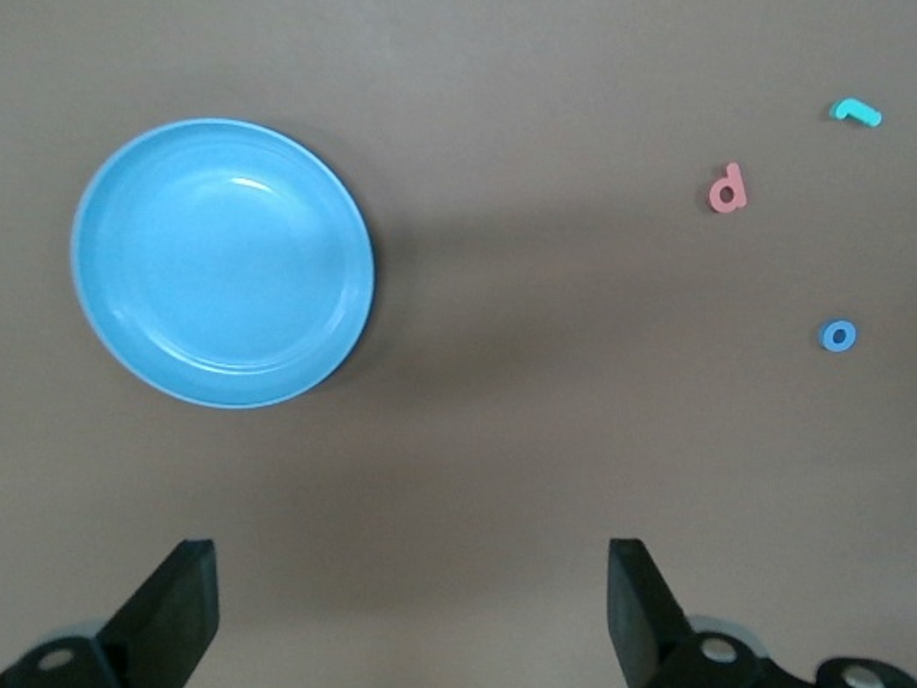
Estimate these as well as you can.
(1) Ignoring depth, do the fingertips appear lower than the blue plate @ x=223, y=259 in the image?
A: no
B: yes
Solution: B
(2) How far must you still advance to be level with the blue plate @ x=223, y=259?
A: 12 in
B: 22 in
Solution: A
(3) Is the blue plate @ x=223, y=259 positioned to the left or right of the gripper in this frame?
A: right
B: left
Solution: B
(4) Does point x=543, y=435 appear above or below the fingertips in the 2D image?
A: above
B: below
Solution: A
